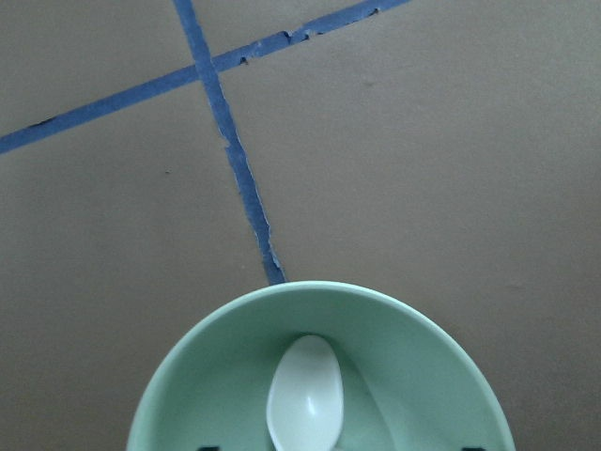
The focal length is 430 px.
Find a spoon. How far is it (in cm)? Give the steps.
Location: (305, 404)
Edge pixels: (269, 393), (342, 393)
Size in pixels = 342 - 269 = 73 px
True size ≈ 3.3 cm
Depth = focal length * true size / size in pixels = 430 * 3.3 / 73 = 19.4 cm
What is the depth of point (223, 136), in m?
0.231
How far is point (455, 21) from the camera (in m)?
0.232
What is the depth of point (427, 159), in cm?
22.1
